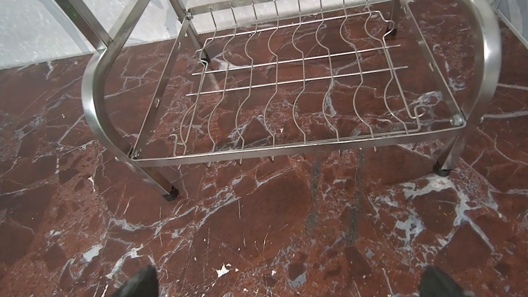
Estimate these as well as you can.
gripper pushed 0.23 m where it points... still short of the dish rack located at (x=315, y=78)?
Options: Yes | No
Yes
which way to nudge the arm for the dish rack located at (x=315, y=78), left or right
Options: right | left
right
